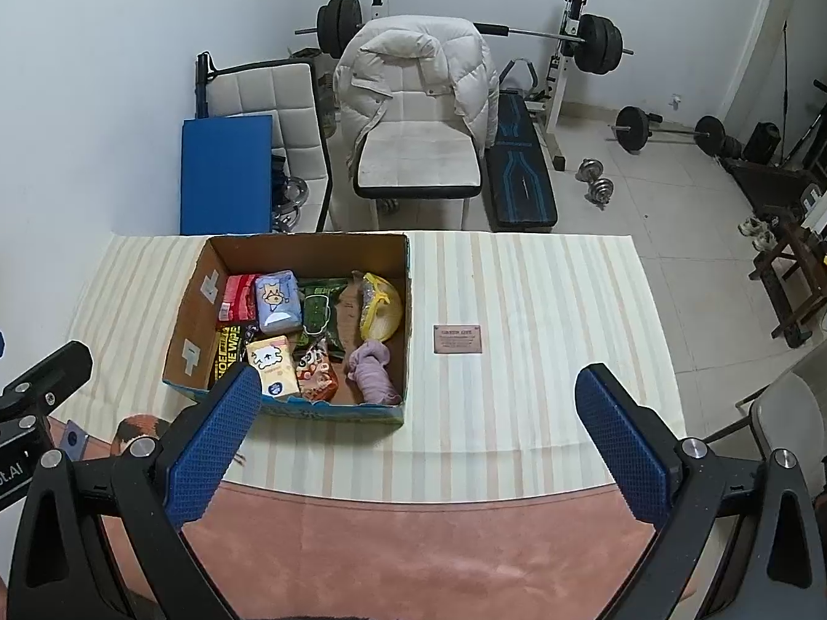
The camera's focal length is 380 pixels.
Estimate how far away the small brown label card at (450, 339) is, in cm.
59.8
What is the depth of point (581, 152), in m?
2.018
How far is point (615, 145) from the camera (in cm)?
208.1
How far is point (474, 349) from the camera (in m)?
0.564
